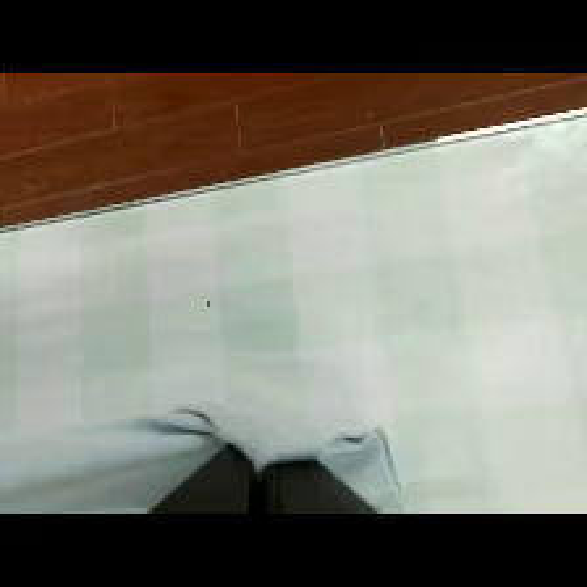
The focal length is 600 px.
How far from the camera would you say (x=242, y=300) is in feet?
1.06

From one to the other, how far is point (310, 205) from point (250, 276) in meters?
0.05

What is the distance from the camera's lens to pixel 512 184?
0.31 metres

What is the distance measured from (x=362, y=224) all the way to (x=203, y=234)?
89mm

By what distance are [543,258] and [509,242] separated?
0.058 ft

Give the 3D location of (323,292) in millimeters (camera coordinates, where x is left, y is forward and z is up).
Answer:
(-36, 317, 18)

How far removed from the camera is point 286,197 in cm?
33.7

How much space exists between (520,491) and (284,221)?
0.587 feet

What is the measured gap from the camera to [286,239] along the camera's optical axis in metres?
0.33

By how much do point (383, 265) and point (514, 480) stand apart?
12.1 cm

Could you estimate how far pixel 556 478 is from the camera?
0.887 ft

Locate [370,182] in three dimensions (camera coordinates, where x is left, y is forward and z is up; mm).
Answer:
(-63, 327, 79)

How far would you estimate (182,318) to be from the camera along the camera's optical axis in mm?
323

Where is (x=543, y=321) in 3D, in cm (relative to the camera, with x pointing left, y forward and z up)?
(-13.9, 29.0, 0.3)

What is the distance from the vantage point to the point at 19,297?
0.34m

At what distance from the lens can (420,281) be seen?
308mm

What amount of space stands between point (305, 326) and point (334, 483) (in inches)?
6.68

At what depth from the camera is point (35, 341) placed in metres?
0.34
